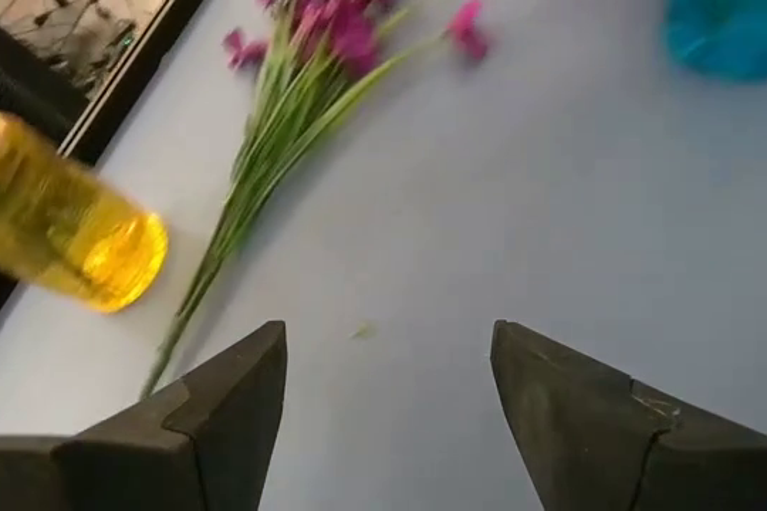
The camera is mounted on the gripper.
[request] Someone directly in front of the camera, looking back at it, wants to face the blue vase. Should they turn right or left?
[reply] left
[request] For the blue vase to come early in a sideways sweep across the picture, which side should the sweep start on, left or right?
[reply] right
